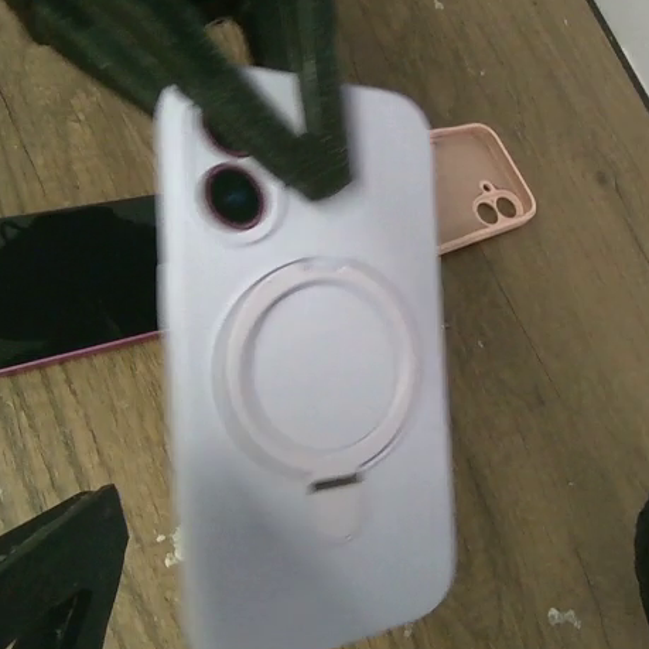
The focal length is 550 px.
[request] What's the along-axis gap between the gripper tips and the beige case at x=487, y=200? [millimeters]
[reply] Around 293 millimeters to go.
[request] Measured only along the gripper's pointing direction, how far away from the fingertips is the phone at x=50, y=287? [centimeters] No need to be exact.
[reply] Roughly 16 centimeters.
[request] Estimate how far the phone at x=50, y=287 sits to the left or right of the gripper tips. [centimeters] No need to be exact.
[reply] Close to 15 centimeters to the left.
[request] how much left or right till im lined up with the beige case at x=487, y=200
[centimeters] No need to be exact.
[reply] About 6 centimeters to the right.
